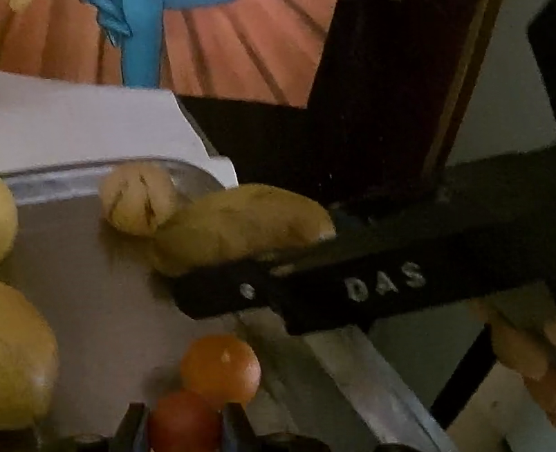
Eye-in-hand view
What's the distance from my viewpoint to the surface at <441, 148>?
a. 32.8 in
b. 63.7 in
a
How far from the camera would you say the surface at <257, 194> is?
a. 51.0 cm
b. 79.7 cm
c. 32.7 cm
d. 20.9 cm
d
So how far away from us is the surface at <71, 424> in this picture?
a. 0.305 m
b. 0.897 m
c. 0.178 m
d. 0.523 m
c
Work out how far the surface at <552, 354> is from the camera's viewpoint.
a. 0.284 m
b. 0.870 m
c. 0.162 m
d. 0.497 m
c
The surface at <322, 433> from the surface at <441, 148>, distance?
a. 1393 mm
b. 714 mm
b
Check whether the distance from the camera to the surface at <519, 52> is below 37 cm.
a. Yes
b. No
b
